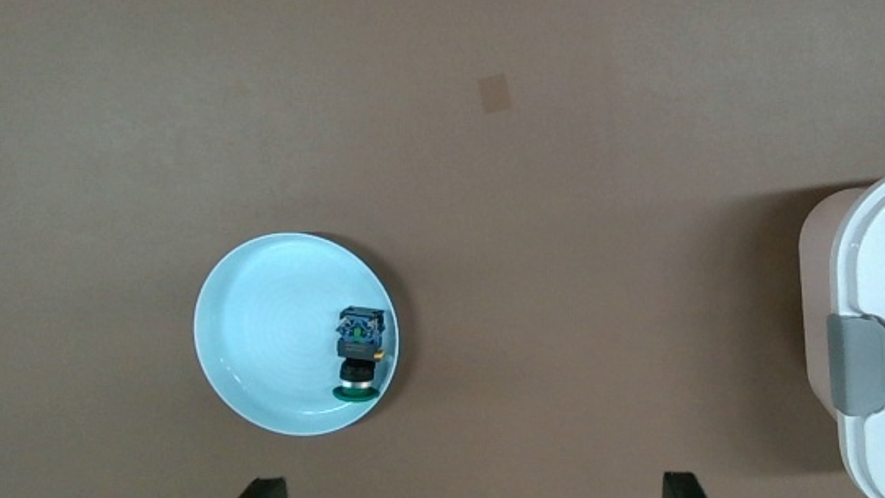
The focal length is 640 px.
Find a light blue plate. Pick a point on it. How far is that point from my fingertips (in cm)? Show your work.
Where the fingertips would meet: at (479, 486), depth ~ 16.4 cm
Light blue plate: at (273, 297), depth ~ 57.0 cm
Ahead = object depth - fingertip depth = 57.0 - 16.4 = 40.6 cm
Right of the fingertips ~ -21.2 cm
Down from the fingertips ~ -1.6 cm
Straight-line distance = sqrt(ahead**2 + right**2 + down**2) = sqrt(40.6**2 + (-21.2)**2 + (-1.6)**2) = 45.8 cm
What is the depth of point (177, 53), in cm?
54.6
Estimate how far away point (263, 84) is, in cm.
54.6
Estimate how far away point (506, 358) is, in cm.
56.7
